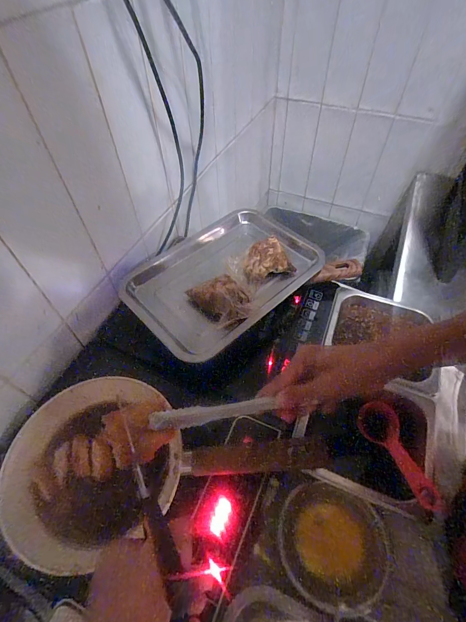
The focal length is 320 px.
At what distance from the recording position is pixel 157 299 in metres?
0.51

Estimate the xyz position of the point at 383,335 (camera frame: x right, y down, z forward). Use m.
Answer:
(0.247, 0.039, 0.521)

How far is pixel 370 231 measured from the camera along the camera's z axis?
3.550 feet

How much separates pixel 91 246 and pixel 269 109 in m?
0.70

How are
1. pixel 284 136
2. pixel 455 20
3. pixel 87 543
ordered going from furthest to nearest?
pixel 284 136
pixel 455 20
pixel 87 543

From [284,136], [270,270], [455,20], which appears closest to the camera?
[270,270]

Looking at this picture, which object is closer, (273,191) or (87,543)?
(87,543)

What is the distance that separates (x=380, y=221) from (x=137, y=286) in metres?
0.88

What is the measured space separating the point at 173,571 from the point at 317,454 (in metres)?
0.22

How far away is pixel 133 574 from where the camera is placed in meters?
0.34

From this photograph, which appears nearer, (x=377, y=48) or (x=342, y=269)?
(x=342, y=269)

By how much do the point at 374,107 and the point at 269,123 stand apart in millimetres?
280

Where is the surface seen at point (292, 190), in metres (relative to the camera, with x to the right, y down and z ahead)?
(0.210, -0.425, 1.130)

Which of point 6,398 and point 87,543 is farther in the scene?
point 6,398

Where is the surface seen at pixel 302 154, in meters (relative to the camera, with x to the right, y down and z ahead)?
(0.228, -0.518, 1.054)

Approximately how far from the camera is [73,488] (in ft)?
1.23

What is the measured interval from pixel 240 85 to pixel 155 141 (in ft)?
2.38

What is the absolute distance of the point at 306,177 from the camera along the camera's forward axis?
3.631 ft

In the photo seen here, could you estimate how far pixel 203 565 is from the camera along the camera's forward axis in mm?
354

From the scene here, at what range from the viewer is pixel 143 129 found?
0.51 metres

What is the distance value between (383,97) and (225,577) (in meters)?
1.02

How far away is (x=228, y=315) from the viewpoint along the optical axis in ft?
1.48

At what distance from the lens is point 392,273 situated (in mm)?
950
